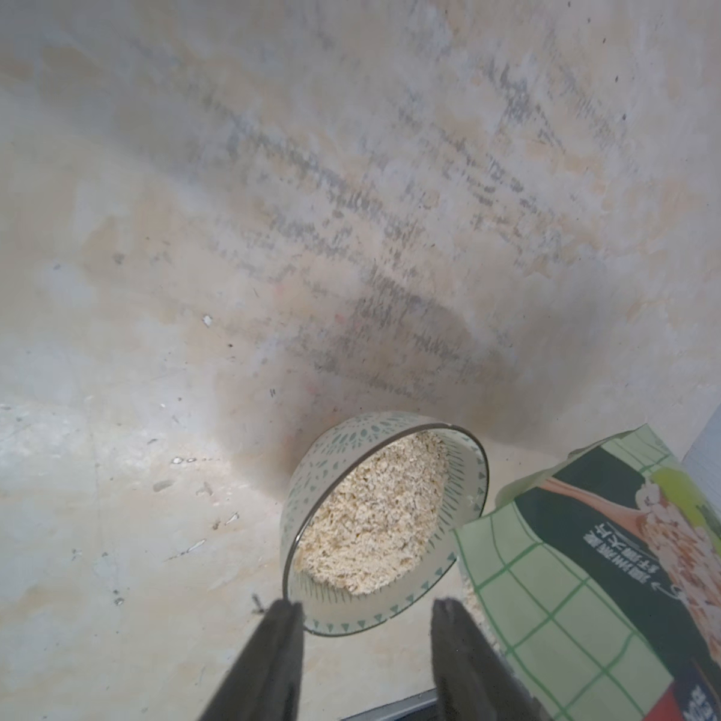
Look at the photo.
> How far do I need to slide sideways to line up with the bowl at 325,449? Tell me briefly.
Looks like 0.5 inches to the left.
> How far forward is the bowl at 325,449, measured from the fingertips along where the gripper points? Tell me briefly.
Roughly 3.5 inches ahead of the tips.
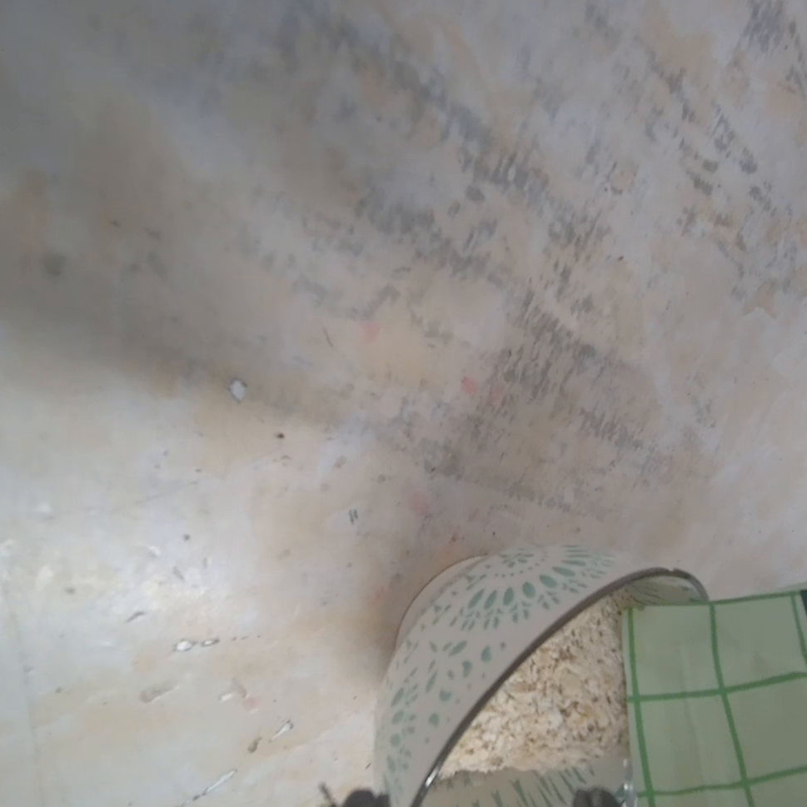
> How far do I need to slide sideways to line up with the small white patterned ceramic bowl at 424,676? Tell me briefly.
Looks like 0.3 inches to the left.
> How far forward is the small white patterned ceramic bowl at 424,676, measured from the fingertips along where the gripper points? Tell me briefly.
Roughly 1.5 inches ahead of the tips.
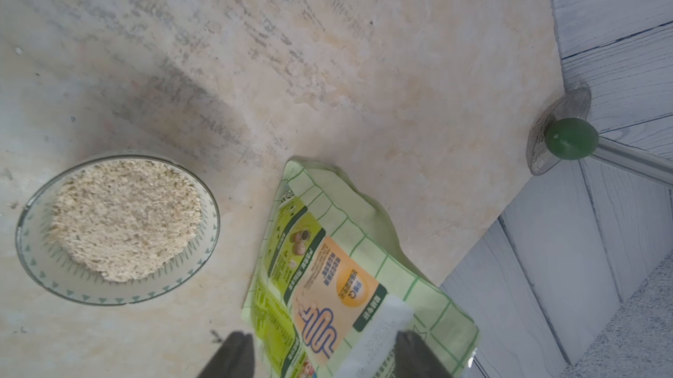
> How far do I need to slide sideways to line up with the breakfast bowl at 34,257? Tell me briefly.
Looks like 6.8 inches to the left.
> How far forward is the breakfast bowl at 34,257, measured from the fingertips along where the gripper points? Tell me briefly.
Roughly 3.2 inches ahead of the tips.
